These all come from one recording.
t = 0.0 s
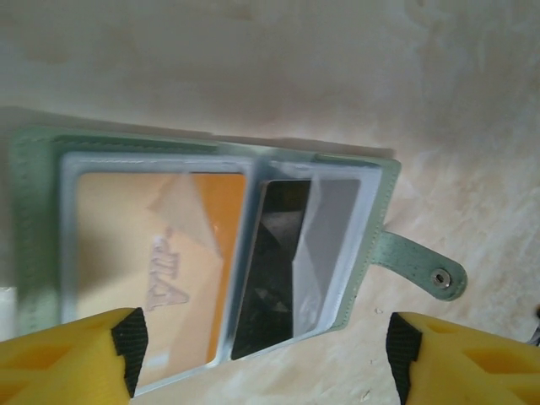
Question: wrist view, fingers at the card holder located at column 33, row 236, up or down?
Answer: I'd say up.

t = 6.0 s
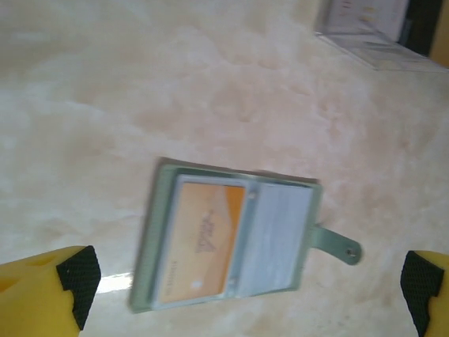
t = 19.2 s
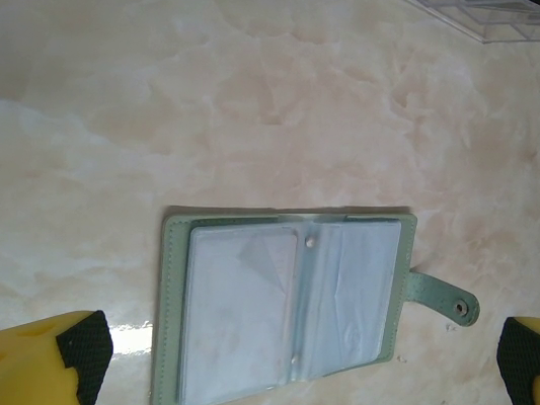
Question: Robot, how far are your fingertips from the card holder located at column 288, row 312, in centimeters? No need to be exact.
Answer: The fingertips are 13 centimetres from the card holder located at column 288, row 312.

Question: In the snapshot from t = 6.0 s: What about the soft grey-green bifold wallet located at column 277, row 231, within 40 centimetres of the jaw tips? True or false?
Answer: true

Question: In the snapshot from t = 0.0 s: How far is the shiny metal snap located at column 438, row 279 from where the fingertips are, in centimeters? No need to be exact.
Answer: About 12 centimetres straight-line.

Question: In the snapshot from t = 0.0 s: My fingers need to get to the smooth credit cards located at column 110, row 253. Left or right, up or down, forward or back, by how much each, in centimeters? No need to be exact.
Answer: Should be 5 centimetres to the left, 1 centimetre up and 1 centimetre forward.

